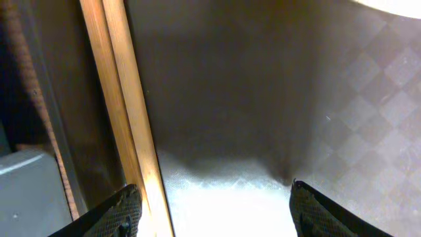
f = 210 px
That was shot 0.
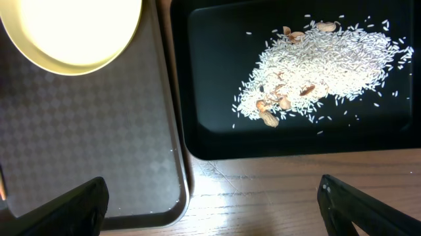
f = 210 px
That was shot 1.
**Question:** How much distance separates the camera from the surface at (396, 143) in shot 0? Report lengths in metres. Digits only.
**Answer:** 0.097

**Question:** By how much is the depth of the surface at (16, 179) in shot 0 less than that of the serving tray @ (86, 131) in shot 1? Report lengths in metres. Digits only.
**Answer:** 0.212

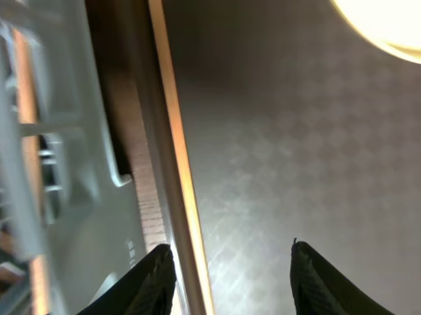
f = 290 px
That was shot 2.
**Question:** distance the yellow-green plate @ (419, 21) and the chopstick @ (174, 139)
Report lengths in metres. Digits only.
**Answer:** 0.178

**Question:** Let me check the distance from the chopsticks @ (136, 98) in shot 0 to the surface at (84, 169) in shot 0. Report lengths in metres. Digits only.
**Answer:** 0.038

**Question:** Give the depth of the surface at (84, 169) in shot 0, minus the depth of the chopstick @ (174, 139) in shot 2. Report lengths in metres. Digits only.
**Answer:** -0.091

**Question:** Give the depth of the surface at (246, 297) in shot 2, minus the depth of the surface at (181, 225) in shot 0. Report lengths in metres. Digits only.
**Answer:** 0.099

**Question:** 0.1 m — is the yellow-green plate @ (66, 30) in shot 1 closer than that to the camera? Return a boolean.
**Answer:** false

